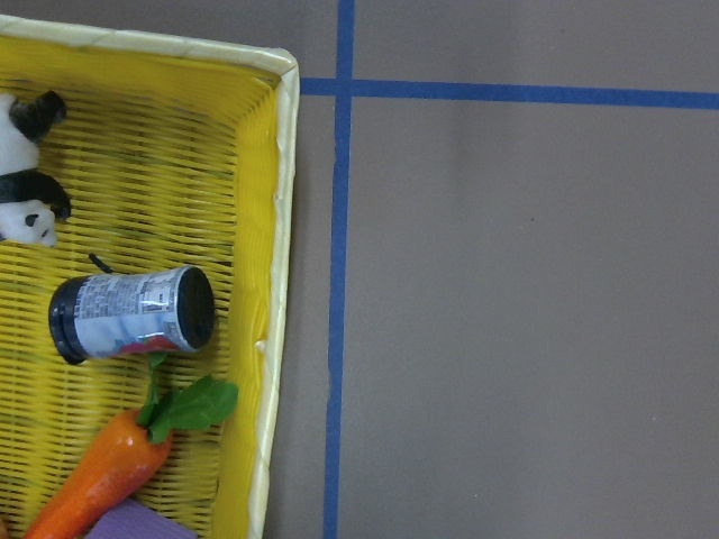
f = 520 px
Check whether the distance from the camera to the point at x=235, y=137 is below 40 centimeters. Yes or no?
yes
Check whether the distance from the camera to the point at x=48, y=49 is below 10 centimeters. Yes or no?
no
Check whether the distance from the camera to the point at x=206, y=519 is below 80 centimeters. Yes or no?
yes
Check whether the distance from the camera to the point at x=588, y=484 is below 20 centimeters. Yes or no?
no
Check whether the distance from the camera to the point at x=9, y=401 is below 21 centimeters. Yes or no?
no
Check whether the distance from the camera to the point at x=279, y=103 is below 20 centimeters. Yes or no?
no
